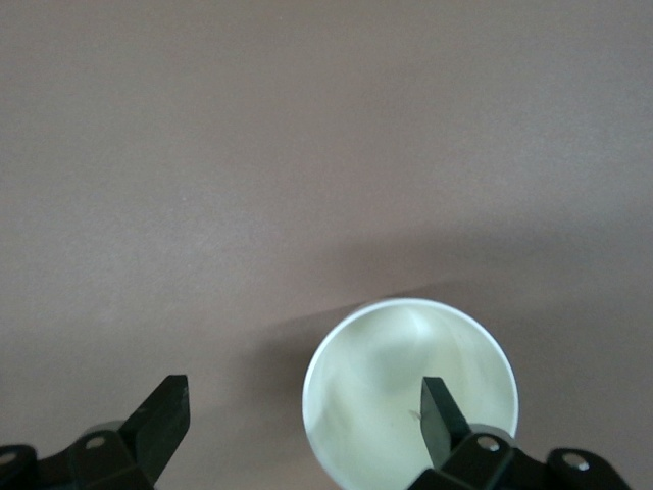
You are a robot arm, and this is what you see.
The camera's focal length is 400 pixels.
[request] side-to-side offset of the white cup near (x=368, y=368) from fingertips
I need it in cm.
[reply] 3.2 centimetres right
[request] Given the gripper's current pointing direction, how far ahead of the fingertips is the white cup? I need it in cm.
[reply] 5.0 centimetres
